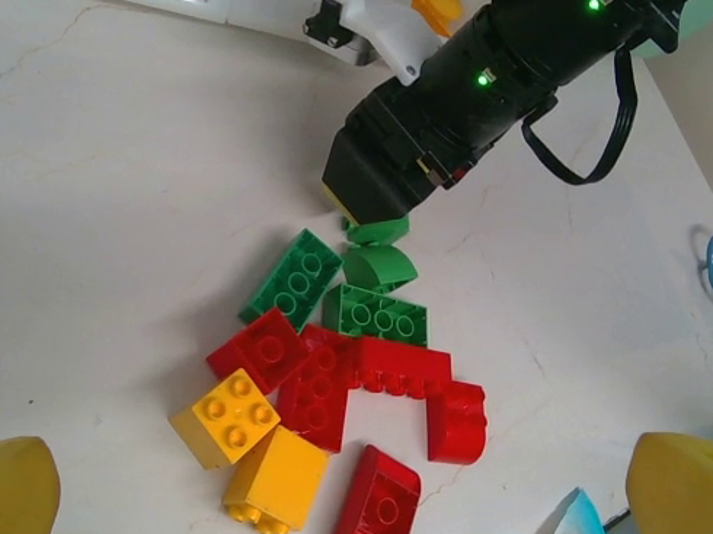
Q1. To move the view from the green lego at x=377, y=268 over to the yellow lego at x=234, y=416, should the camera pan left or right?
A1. Left

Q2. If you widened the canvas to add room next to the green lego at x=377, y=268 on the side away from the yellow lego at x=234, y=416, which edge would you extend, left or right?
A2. Right

